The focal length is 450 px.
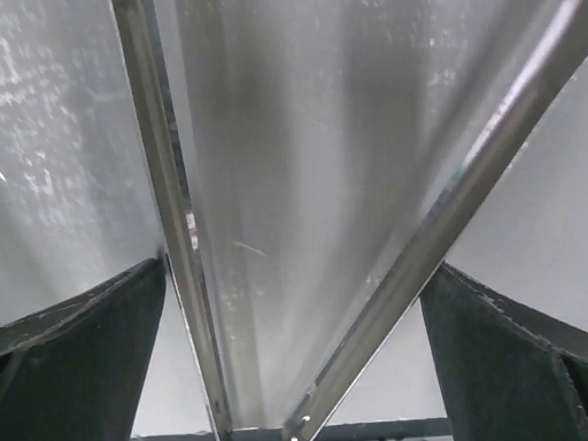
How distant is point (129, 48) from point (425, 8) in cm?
7.9

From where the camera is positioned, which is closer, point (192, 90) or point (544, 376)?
point (544, 376)

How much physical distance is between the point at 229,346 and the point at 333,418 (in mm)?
59

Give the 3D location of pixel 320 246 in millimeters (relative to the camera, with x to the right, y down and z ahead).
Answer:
(9, 9, 151)

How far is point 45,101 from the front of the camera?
0.409 ft

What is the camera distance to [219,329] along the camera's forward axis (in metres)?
0.17

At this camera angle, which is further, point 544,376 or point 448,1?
point 448,1

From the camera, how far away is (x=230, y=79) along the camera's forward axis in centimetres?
12.3

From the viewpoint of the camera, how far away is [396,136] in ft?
0.43

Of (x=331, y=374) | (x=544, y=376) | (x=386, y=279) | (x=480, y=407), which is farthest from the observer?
(x=331, y=374)

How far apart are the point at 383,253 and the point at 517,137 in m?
0.06

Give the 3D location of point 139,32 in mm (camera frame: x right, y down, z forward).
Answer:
(-40, -49, 116)

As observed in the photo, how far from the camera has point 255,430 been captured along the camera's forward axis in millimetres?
194

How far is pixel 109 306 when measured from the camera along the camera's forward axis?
0.345 feet

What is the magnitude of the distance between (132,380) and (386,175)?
0.09m

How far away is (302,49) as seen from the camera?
4.72 inches

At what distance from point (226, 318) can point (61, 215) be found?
2.58 inches

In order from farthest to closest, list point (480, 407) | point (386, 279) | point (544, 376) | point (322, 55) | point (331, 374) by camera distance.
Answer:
point (331, 374)
point (386, 279)
point (322, 55)
point (480, 407)
point (544, 376)

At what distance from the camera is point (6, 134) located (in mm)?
129

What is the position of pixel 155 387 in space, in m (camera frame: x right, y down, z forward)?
(-0.055, 0.066, 0.181)

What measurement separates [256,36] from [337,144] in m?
0.04

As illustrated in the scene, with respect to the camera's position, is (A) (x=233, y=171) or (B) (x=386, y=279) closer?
(A) (x=233, y=171)

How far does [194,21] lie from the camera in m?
0.12
